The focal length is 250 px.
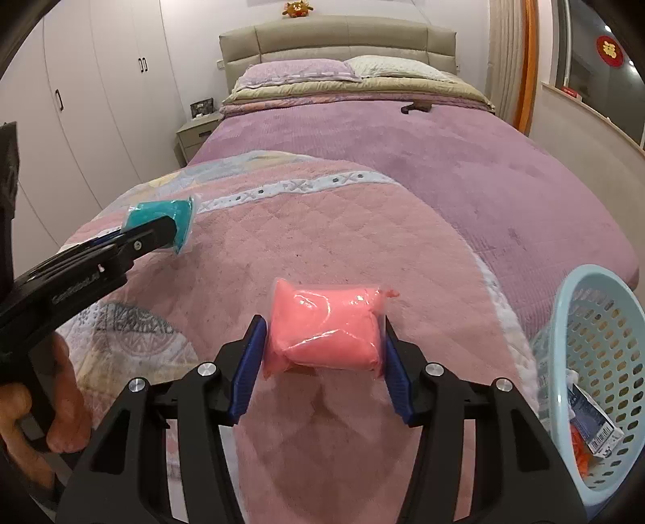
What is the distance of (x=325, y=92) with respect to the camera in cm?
115.0

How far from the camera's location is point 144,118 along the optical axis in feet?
3.87

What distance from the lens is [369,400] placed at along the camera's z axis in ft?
0.35

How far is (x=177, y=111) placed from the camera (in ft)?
5.33

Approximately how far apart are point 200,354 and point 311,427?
0.08 m

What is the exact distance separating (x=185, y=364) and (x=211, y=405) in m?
0.08

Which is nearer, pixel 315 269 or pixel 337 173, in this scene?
pixel 315 269

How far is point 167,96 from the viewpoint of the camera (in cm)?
141.3

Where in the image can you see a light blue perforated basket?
(605, 346)

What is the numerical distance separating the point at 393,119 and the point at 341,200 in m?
0.95

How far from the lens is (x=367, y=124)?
874 millimetres

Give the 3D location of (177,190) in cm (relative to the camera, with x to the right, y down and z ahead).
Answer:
(-17.4, -8.6, 25.5)

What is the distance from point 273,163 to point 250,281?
0.519 ft

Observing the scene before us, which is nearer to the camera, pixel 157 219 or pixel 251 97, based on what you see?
pixel 157 219

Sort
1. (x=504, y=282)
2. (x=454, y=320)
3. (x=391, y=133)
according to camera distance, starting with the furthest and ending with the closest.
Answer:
1. (x=391, y=133)
2. (x=504, y=282)
3. (x=454, y=320)

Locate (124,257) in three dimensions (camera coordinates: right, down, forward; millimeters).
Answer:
(-109, -2, 105)

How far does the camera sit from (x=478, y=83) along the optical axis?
158.0 cm

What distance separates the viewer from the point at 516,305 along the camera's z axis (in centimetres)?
32.5
